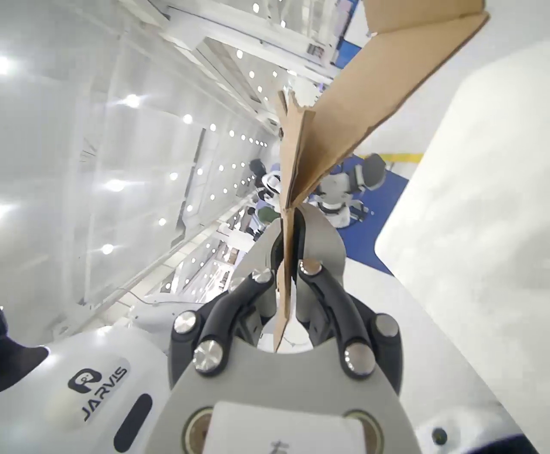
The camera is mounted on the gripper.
pixel 95,67 depth beyond pixel 324,267 (centimeters)	247.0
depth excess of pixel 121,82 over pixel 501,359 (centimeters)	271.3
pixel 440,174 distance from viewpoint (centimeters)	52.7
lens-to-pixel 479,127 distance (centimeters)	45.7
distance pixel 440,174 to pixel 95,67 (centimeters)	415.6
est. distance pixel 479,127 to pixel 121,82 (centimeters)	434.8
pixel 324,267 / pixel 97,419 distance (centimeters)	31.9
pixel 97,419 range from camera (centimeters)	19.1
